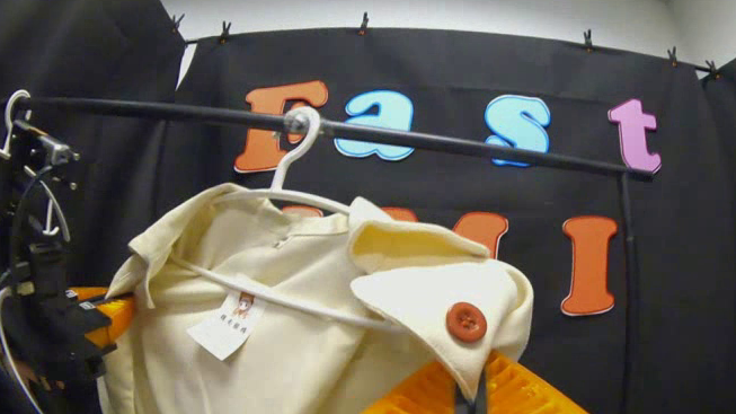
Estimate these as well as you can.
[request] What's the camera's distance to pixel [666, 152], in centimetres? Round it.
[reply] Approx. 89 centimetres
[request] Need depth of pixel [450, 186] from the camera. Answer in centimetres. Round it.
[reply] Approx. 100 centimetres
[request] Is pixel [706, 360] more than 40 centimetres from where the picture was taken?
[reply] Yes
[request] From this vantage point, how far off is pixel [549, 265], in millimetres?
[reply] Approx. 895 millimetres
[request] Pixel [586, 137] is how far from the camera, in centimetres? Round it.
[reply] Approx. 96 centimetres
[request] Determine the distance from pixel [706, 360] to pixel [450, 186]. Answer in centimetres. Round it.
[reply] Approx. 111 centimetres
